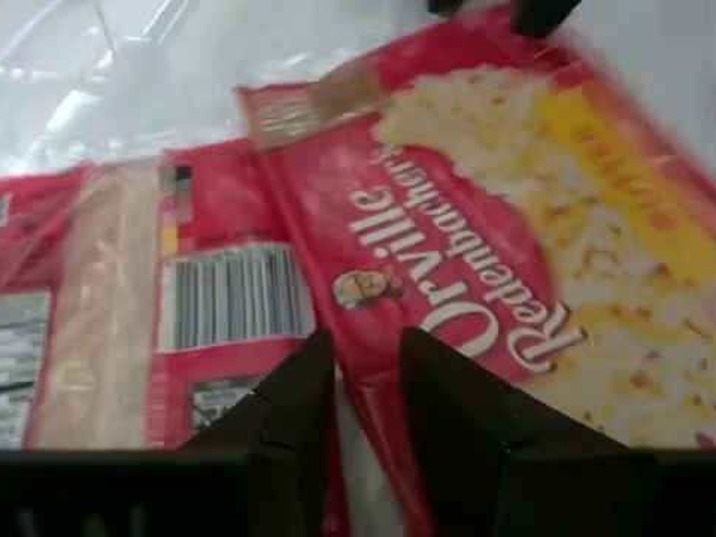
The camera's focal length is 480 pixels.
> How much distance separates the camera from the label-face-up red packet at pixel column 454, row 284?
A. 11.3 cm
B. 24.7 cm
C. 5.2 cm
A
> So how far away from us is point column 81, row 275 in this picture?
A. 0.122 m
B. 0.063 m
A
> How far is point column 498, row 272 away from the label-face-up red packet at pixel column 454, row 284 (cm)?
1.1 cm
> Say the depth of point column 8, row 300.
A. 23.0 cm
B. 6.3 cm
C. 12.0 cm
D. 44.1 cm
C
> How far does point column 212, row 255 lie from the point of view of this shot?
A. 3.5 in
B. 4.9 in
B
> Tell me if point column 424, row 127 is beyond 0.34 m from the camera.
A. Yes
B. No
B
